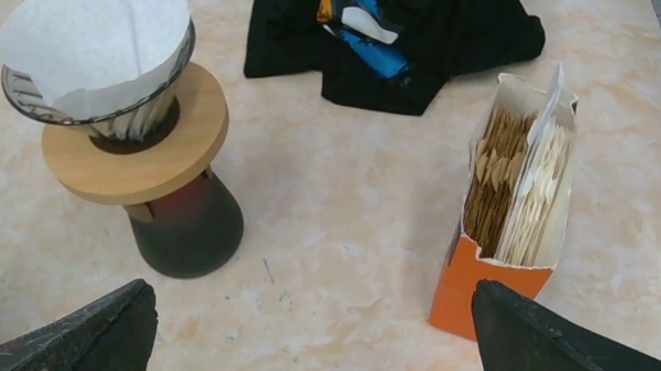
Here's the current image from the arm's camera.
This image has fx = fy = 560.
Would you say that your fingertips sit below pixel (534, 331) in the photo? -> No.
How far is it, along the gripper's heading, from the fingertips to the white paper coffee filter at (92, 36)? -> Around 0.217 metres.
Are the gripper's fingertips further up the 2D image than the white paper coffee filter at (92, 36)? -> No.
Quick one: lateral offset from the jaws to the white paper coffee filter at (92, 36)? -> 0.140 metres to the left.
